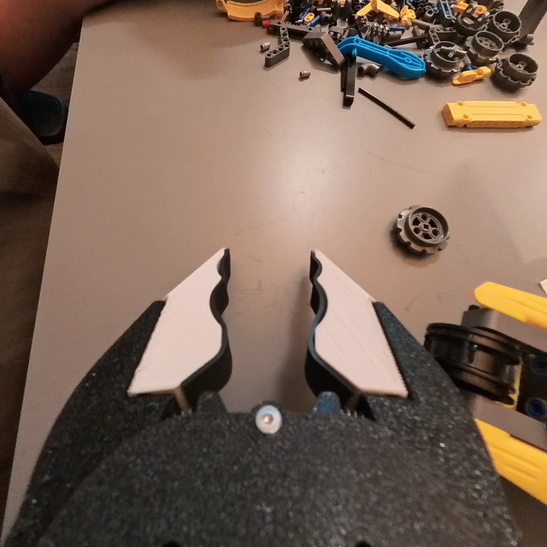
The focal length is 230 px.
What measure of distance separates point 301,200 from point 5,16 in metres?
0.334

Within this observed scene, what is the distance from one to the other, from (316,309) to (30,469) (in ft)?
0.569

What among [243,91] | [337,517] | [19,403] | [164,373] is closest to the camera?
[337,517]

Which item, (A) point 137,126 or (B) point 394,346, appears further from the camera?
(A) point 137,126

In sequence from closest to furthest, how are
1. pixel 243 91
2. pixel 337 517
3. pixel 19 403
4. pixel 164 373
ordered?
pixel 337 517 → pixel 164 373 → pixel 19 403 → pixel 243 91

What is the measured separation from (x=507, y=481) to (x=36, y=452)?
0.266 meters

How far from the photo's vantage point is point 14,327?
0.143 metres

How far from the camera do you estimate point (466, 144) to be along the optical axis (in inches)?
8.33

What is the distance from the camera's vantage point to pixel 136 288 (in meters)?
0.154

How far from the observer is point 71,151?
0.601 ft

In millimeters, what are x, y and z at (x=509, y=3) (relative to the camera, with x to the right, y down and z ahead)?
(293, -334, 284)

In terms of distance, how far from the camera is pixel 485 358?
85 millimetres

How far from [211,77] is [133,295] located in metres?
0.213

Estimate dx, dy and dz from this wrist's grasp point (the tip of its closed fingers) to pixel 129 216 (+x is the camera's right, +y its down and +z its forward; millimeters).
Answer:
(-106, -28, 17)

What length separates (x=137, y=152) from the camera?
18.7 centimetres

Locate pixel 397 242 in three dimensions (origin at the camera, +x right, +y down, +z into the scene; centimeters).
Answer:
(9.6, -2.4, 17.7)

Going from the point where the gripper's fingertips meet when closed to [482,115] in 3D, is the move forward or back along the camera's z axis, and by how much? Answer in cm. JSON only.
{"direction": "forward", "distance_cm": 6.0}

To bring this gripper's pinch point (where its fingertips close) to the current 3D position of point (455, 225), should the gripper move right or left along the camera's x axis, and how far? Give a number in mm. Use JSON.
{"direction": "right", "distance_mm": 146}

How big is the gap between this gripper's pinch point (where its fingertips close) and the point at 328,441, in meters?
0.116

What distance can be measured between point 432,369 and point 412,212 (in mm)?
136

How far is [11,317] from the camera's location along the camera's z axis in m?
0.143

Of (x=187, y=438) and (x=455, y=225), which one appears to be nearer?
(x=187, y=438)

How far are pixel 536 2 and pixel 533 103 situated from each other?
0.378ft

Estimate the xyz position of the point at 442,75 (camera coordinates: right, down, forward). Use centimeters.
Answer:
(16.9, -19.9, 23.0)

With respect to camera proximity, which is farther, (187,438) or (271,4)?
(271,4)

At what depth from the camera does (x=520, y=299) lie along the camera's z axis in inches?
3.57

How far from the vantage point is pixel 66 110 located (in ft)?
0.956
